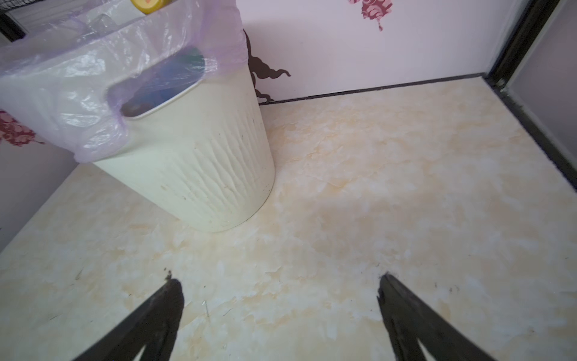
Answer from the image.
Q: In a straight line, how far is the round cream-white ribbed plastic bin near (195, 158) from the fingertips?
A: Straight-line range from the fingertips to the round cream-white ribbed plastic bin: 6.9 inches.
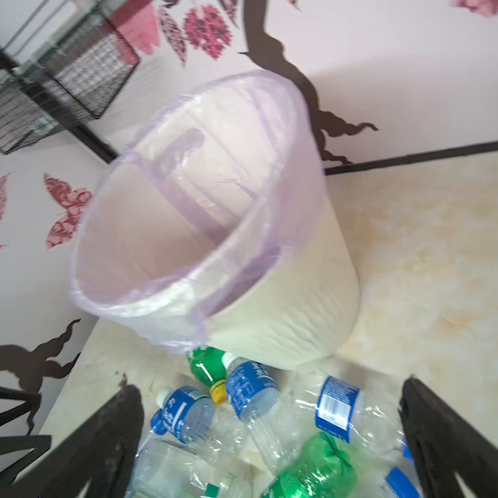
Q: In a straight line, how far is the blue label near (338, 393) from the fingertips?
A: Straight-line range from the fingertips to the blue label near (338, 393): 10.8 inches.
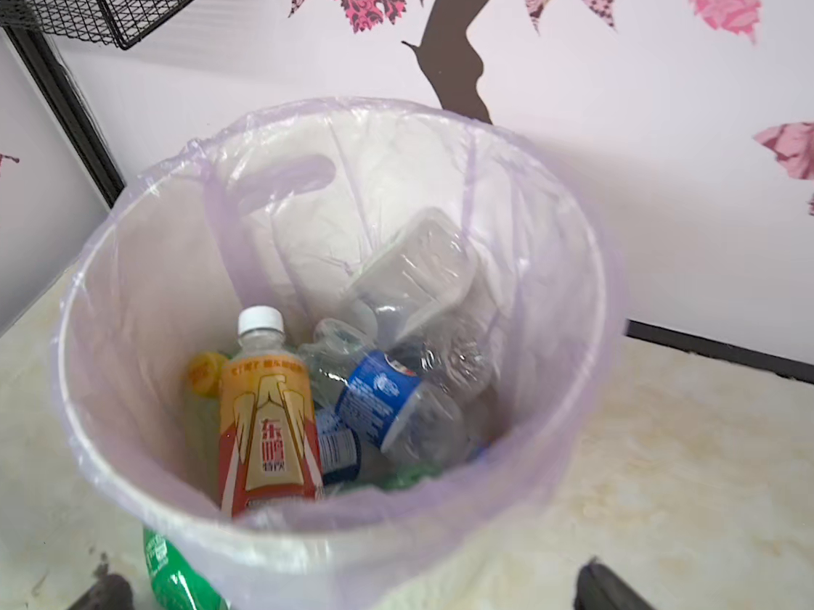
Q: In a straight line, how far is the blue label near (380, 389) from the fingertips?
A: Straight-line range from the fingertips to the blue label near (380, 389): 9.4 inches.
